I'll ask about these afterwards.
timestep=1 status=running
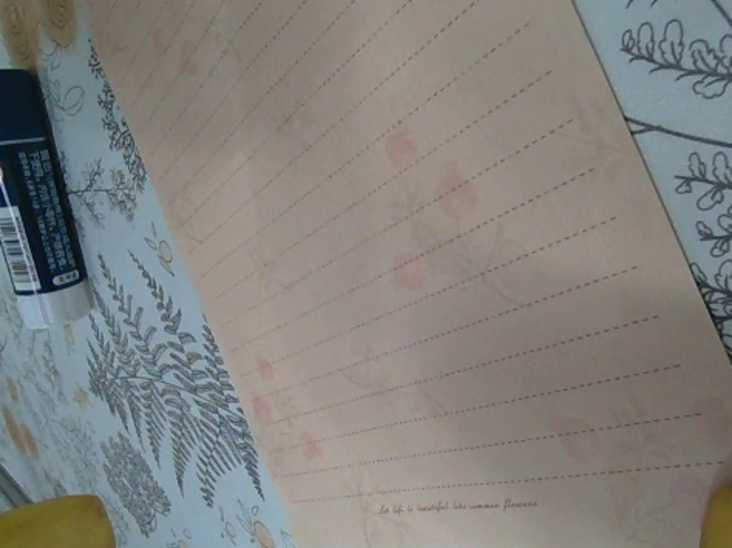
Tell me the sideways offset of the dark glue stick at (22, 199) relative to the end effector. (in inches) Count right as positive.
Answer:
-5.6
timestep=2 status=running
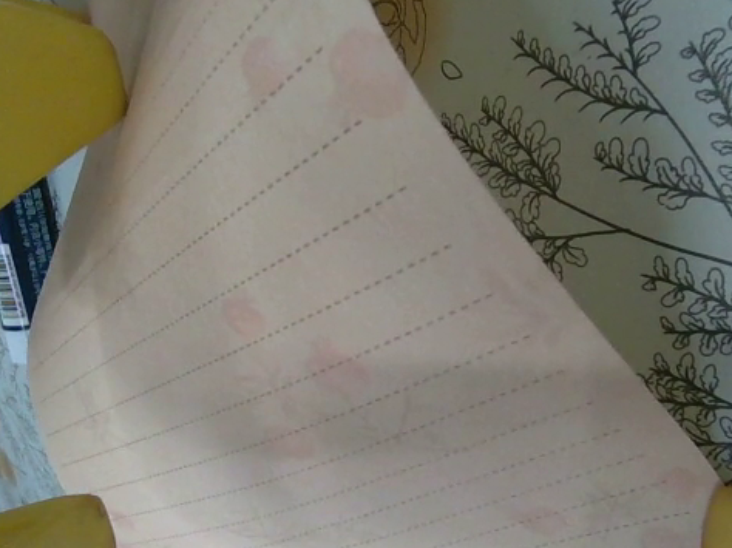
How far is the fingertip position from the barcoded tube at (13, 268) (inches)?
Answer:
8.1
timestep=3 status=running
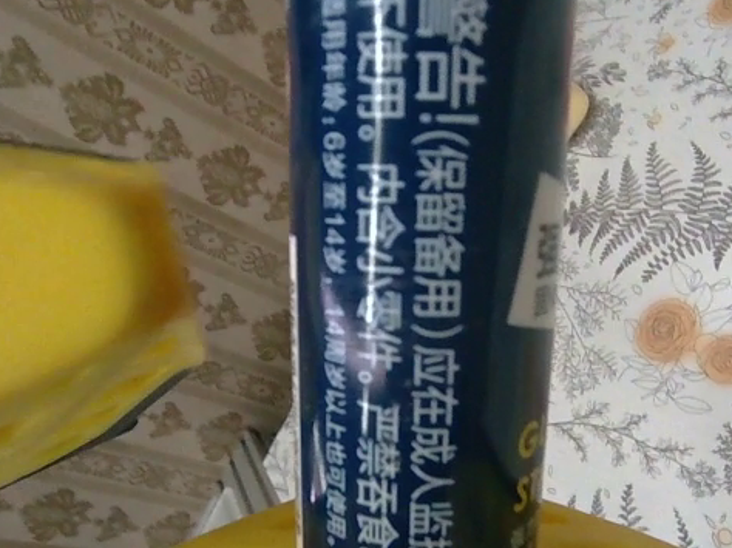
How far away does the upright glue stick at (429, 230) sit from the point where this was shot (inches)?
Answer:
1.7
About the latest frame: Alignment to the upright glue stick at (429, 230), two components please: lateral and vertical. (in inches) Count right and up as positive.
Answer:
[0.0, 2.2]
